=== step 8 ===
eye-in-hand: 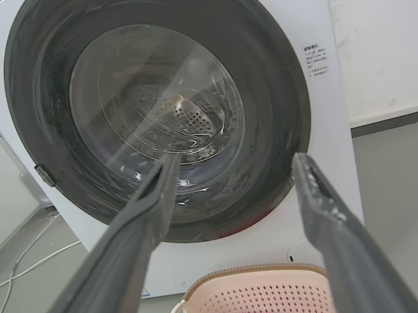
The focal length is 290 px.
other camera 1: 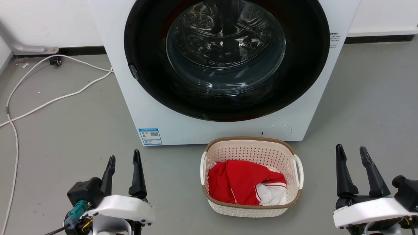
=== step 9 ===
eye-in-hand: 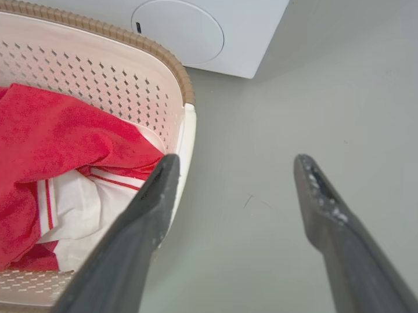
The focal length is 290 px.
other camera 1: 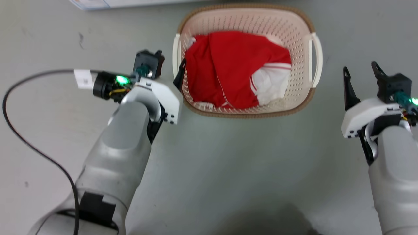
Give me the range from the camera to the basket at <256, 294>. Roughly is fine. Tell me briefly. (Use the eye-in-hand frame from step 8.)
Looks like 601 millimeters.

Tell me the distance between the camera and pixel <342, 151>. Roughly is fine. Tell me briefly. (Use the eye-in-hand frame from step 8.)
479 millimeters.

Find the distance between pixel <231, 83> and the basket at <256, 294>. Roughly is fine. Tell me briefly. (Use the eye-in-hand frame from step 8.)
Approximately 440 millimeters.

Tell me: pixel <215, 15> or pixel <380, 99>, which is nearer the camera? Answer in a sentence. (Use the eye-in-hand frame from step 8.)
Pretty sure it's pixel <215, 15>.

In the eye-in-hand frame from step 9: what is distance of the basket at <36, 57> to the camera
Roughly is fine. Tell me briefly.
331 millimeters or so.

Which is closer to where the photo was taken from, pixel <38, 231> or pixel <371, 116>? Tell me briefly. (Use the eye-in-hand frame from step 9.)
Looks like pixel <38, 231>.

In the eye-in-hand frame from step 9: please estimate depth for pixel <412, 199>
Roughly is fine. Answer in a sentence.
Its depth is about 414 millimeters.

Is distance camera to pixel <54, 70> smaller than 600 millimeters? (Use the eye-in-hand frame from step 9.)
yes

